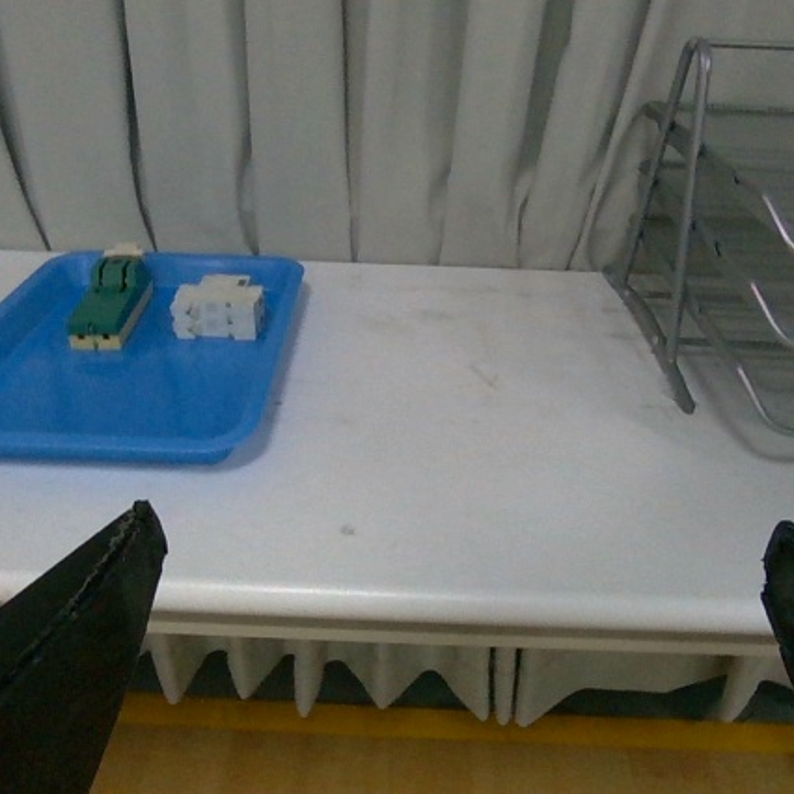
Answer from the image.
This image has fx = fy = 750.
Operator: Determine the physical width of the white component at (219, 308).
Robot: roughly 8.0 cm
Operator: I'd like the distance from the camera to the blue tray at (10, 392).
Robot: roughly 59.5 cm
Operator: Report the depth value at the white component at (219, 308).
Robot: roughly 65.8 cm
